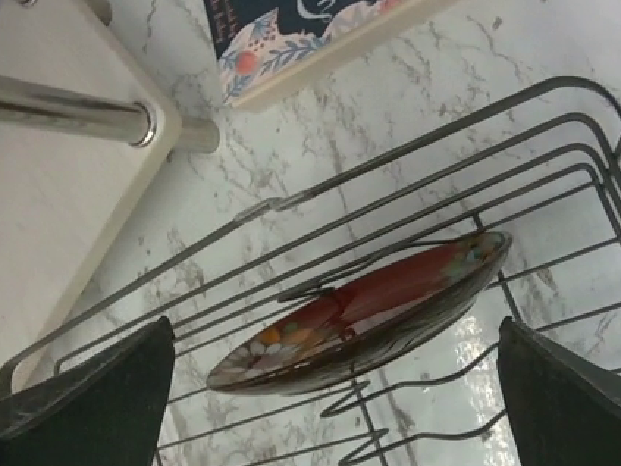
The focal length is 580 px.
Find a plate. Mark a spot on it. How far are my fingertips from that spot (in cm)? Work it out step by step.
Where the fingertips would meet: pixel (334, 334), depth ≈ 14.9 cm
Plate: pixel (408, 319), depth ≈ 21.5 cm
Forward = object depth − fingertip depth = 21.5 − 14.9 = 6.6 cm
Right of the fingertips ≈ 2.7 cm
Down from the fingertips ≈ 0.4 cm
Straight-line distance = √(forward² + right² + down²) = √(6.6² + 2.7² + 0.4²) = 7.1 cm
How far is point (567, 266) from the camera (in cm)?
31.1
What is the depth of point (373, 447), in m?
0.38
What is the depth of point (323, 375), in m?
0.22
